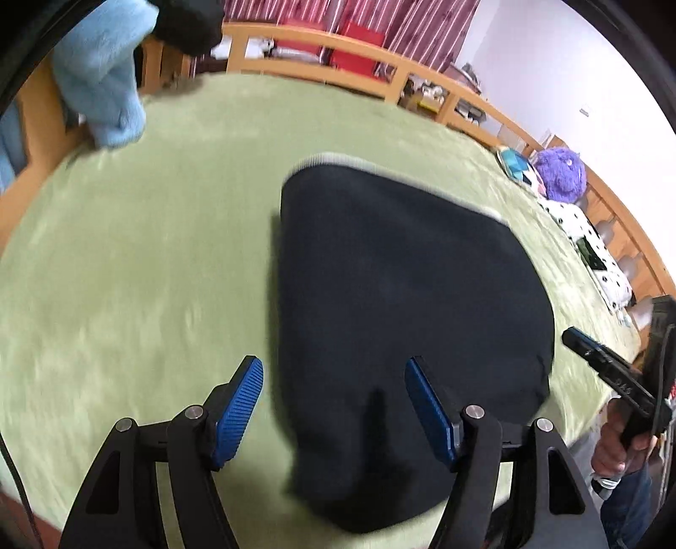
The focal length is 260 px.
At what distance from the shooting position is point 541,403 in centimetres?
20.7

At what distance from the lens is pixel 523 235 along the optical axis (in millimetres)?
536

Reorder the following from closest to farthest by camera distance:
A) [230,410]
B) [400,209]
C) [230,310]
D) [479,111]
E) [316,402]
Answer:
[230,410]
[316,402]
[230,310]
[400,209]
[479,111]

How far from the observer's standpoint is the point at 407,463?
12.1 cm

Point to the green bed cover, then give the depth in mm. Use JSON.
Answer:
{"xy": [140, 270], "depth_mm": 195}

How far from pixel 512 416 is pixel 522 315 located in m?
0.11

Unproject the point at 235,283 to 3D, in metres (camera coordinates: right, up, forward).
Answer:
(-0.088, 0.009, 0.220)

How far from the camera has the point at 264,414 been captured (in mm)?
163

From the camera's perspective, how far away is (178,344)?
172 mm

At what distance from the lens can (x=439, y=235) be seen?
0.24 metres

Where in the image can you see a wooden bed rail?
(380, 63)

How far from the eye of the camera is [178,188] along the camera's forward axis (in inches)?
10.79

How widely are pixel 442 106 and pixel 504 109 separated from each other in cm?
120.7

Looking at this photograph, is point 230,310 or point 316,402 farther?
point 230,310

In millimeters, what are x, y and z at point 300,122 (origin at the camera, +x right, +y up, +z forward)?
(-78, 399, 510)

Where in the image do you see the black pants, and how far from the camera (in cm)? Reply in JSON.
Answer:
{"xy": [406, 292], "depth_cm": 19.8}

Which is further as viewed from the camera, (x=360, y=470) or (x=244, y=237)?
(x=244, y=237)

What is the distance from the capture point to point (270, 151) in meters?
0.39

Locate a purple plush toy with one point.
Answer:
[560,171]

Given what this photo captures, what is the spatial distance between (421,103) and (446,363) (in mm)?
1948

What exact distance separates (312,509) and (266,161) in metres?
0.43
